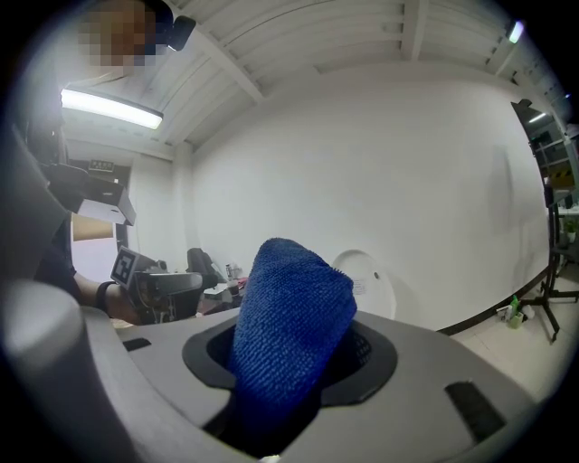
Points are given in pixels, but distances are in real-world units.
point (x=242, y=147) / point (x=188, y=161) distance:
1.11 metres.
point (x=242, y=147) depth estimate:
1.33 metres.
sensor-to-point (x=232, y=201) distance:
1.38 metres.
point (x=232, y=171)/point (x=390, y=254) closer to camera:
Point (x=390, y=254).
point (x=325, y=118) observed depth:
0.99 metres.
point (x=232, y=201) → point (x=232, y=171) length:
0.35 metres.
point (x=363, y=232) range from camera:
0.89 metres.
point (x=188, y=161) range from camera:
1.69 metres.
